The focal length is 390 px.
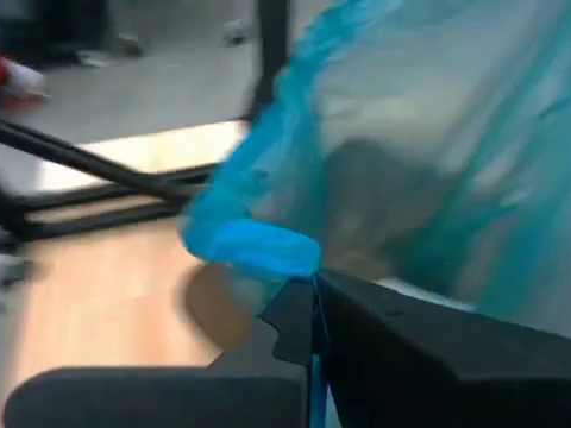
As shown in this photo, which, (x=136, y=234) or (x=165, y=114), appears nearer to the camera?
(x=136, y=234)

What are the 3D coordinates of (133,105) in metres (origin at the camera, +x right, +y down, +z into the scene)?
(-0.774, -0.554, 1.933)

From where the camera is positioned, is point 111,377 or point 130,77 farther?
point 130,77

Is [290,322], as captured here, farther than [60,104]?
No

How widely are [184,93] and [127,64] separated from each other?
468mm

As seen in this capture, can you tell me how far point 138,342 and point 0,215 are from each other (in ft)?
0.796

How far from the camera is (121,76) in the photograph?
2086mm

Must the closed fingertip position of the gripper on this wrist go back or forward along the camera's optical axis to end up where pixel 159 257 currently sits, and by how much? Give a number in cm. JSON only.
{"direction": "forward", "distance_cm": 39.3}

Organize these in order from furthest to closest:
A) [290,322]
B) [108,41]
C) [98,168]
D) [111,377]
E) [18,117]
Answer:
[108,41]
[18,117]
[98,168]
[290,322]
[111,377]

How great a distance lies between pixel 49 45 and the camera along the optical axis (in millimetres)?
2092

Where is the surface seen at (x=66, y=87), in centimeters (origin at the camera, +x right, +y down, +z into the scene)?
(-118.5, -68.3, 202.7)

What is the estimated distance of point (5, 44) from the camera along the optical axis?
2.022 m

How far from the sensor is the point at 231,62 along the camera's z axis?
85.20 inches

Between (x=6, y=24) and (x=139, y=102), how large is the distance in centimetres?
87.2

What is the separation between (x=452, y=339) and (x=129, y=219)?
0.535 m

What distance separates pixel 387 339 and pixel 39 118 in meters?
2.253

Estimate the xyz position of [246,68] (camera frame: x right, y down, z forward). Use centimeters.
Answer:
(-21.6, -80.7, 213.1)

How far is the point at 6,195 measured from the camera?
461 millimetres

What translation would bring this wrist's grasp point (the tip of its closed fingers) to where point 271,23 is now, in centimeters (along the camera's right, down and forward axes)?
(-2.1, -21.2, 27.9)

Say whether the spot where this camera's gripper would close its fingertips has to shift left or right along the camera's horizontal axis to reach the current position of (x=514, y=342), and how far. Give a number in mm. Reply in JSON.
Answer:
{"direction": "right", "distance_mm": 23}

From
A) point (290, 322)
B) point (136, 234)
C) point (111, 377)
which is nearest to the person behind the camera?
point (111, 377)

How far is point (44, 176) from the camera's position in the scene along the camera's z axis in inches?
23.09

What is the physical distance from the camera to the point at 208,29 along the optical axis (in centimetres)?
239.5

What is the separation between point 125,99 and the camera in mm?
1960

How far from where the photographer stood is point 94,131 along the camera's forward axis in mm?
1812

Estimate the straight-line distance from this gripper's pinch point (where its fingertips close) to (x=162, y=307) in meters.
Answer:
0.396

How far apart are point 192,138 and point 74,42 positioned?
1.988 meters
